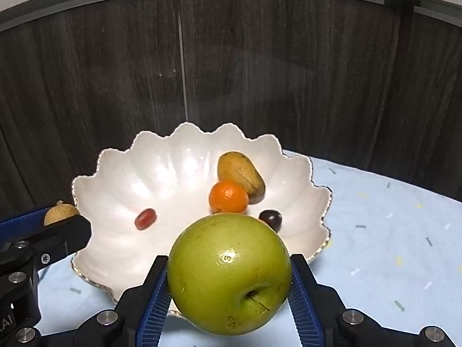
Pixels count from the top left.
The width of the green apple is 45 millimetres.
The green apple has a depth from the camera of 90 millimetres.
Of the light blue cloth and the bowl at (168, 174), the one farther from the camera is the bowl.
